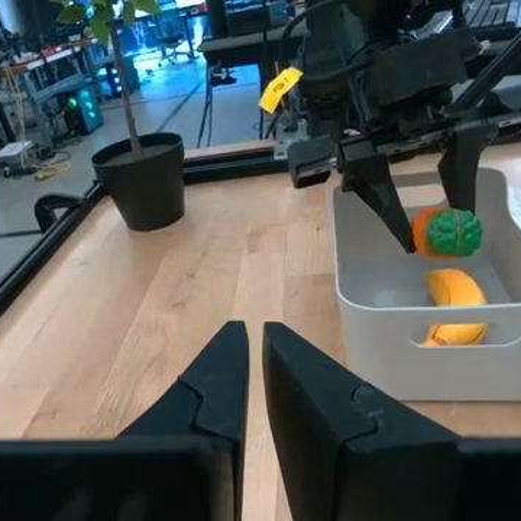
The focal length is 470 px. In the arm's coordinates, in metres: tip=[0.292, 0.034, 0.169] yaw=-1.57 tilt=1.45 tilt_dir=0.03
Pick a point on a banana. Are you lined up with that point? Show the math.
Banana: at (449, 290)
Spot straight below the gripper: below the image
Gap right in the image ≈ 0.134 m
Gap up in the image ≈ 0.199 m
Image right, in the arm's axes = (cos(yaw), sin(yaw)) = (cos(-1.57), sin(-1.57)) = (0.001, -1.000)
Image up, in the arm's axes = (-sin(yaw), cos(yaw)) = (1.000, 0.001)
Move = gap right × image right + gap up × image up = 0.134 × (0.001, -1.000) + 0.199 × (1.000, 0.001) = (0.199, -0.134) m
Target = tip + move = (0.292, 0.034) + (0.199, -0.134) = (0.491, -0.100) m
Distance to move = √(0.199² + (-0.134)²) = 0.240 m
Lined up (within 0.02 m)? 0.240 ≥ 0.02, so no
